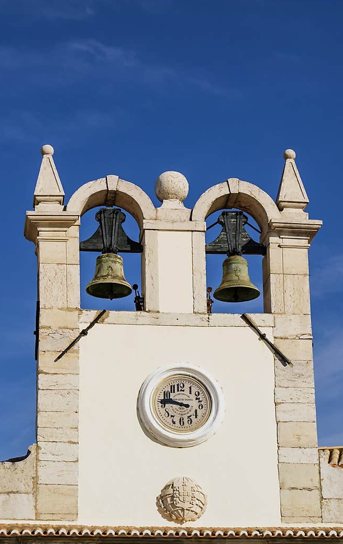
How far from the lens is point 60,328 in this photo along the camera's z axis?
19.9m

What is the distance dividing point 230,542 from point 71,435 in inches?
96.0

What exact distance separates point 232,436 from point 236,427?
0.12 meters

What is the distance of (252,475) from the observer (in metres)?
19.6

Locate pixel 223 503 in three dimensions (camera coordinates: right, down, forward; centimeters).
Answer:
(67, 296, 1940)

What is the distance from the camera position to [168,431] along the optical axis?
19641mm

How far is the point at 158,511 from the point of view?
63.1 ft

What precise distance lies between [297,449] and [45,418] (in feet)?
10.8

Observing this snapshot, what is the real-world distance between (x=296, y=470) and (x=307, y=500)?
419mm

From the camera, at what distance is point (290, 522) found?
19.4m

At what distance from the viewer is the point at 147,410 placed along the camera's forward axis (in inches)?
773

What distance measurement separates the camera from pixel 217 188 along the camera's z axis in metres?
20.9

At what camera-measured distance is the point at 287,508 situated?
1946 centimetres

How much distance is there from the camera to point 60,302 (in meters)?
20.0

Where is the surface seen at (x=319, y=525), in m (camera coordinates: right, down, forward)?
(1.89, 3.24, 19.42)

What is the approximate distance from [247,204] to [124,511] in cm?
469

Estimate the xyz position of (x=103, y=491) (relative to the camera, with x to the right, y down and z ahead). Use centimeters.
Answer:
(-86, 278, 1925)

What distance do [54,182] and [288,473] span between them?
501cm
